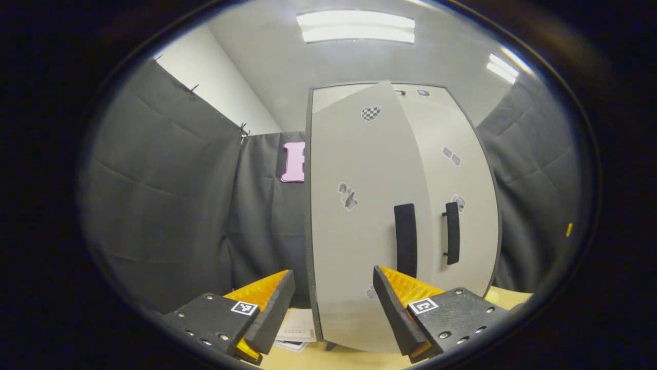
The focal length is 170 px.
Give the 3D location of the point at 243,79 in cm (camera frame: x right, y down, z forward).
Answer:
(-128.5, -184.5, 168.6)

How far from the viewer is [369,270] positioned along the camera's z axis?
25.0cm

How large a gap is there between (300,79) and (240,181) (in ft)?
6.148

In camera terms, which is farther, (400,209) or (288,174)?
(288,174)

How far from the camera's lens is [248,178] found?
1059 millimetres

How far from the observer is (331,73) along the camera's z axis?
1.660 meters

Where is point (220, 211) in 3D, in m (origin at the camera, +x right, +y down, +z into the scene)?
(-0.704, 0.176, 0.892)

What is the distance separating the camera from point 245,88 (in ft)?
5.775

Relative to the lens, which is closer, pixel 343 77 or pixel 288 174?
pixel 288 174

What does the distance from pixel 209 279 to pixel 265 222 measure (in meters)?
0.567

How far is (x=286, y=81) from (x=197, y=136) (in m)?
1.782

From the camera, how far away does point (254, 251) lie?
2.833 ft

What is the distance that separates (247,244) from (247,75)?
2.509 meters

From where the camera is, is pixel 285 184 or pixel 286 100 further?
pixel 286 100

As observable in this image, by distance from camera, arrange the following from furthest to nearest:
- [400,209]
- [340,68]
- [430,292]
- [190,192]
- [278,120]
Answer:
[278,120], [340,68], [190,192], [400,209], [430,292]

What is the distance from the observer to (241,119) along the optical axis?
5.578 feet

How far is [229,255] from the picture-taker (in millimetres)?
843

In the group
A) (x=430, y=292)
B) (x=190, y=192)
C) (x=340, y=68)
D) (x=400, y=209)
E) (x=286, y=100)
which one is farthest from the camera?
(x=286, y=100)

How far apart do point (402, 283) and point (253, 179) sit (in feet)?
3.718

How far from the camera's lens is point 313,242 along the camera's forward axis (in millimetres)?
304

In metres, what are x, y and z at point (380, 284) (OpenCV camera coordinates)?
(0.042, 0.090, 0.107)

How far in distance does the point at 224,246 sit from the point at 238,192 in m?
0.433

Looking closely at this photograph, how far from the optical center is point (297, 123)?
9.514 ft
